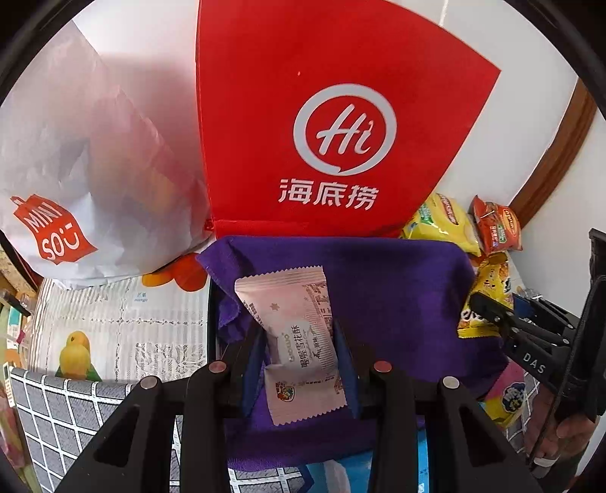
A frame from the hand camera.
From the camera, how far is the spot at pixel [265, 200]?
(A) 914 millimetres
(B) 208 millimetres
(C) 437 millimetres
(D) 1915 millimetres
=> (B)
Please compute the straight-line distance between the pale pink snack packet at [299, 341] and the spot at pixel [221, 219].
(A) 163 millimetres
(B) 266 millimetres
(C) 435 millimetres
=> (A)
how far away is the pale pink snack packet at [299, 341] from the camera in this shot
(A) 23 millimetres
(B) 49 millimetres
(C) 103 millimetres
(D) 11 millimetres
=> (C)
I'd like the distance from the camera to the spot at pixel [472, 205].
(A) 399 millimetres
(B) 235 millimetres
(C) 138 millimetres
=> (A)
